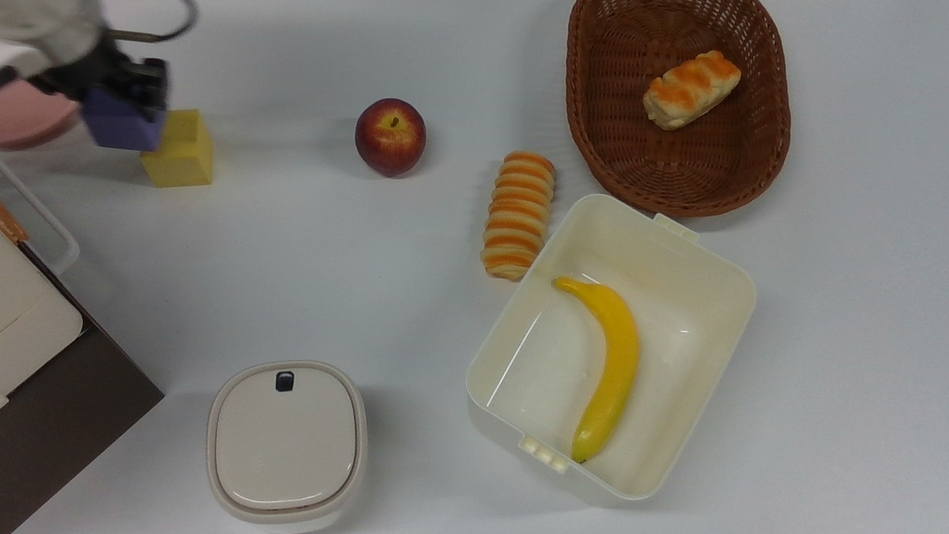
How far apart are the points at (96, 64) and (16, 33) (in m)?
0.092
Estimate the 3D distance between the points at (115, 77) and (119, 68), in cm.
1.6
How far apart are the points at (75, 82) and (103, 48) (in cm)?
3.8
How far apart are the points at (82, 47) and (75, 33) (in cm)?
1.9
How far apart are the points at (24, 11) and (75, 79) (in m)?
0.113
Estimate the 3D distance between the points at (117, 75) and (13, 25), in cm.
14.1
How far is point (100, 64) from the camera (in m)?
0.702
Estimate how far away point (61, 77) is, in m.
0.694
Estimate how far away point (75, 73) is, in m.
0.691
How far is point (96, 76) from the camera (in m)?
0.709
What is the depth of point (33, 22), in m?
0.604
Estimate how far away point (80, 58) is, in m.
0.677
